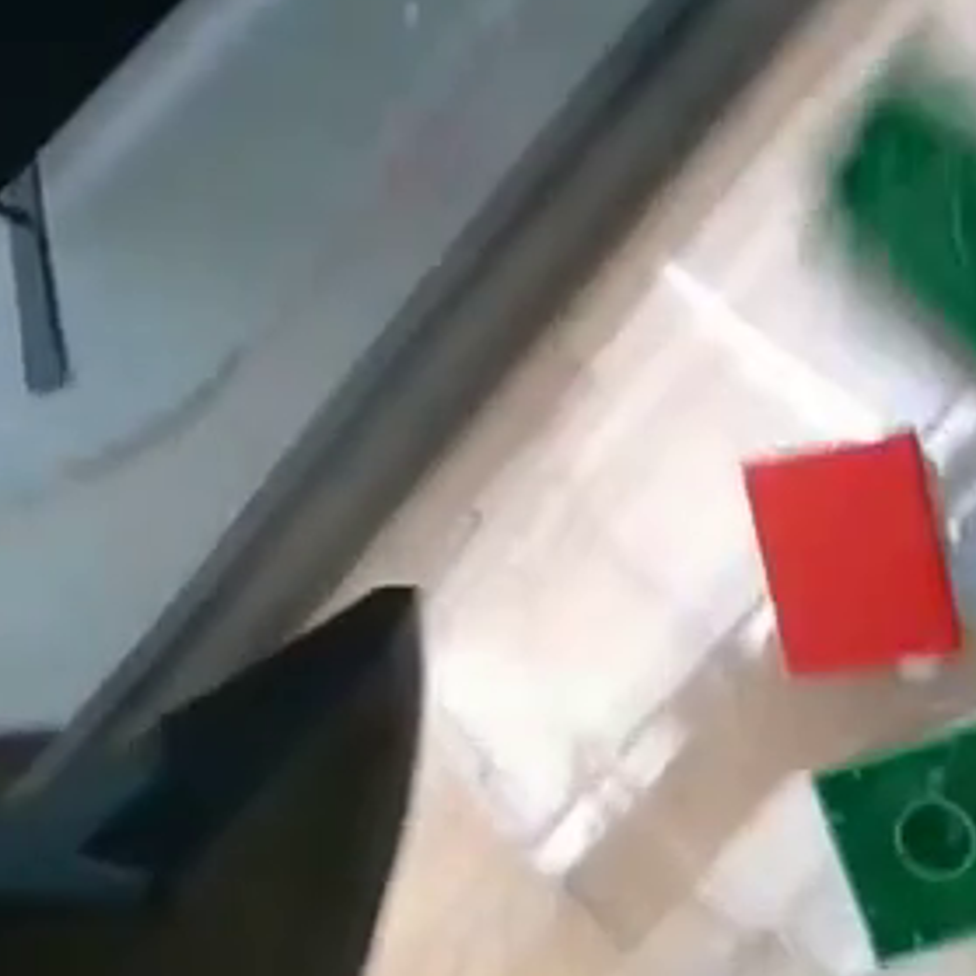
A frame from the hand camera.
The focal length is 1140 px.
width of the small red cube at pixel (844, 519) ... 3.0 centimetres
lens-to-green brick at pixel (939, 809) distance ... 18.0 centimetres
